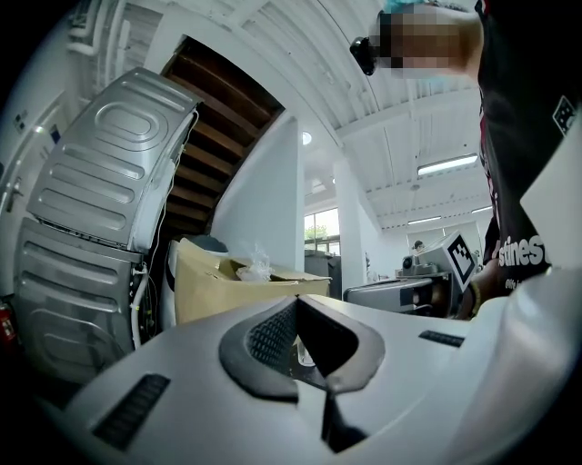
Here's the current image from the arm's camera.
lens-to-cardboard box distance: 29.1 cm
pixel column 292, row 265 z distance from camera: 86.8 cm
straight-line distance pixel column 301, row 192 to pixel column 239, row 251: 82.8 cm
